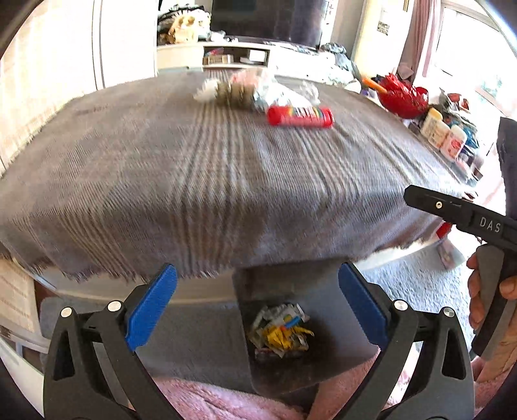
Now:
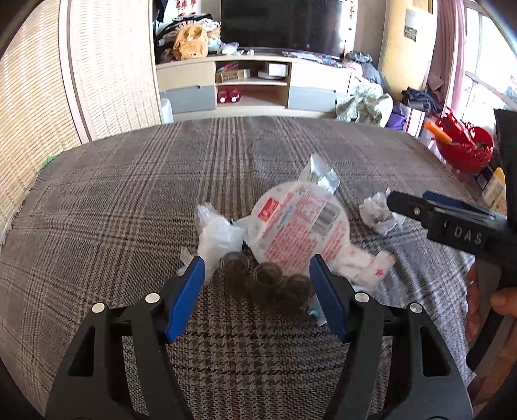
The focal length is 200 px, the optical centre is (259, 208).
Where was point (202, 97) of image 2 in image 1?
hidden
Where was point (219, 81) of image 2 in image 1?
[206, 64]
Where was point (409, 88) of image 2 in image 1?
[378, 75]
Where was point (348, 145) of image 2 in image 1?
[295, 84]
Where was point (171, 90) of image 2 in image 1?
[163, 69]
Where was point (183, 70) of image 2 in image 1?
[175, 52]
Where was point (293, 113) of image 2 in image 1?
hidden
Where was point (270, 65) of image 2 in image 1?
[251, 52]
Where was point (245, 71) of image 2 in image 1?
[229, 56]
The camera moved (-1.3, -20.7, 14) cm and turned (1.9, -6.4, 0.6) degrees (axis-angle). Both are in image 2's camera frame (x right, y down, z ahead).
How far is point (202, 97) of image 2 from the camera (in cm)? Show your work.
Same point in image 1: hidden, so can't triangulate
Estimated depth ≈ 116.9 cm
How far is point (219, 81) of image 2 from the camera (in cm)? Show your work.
Same point in image 1: (206, 64)
Lens distortion: too large to triangulate
Estimated depth ≈ 113.4 cm
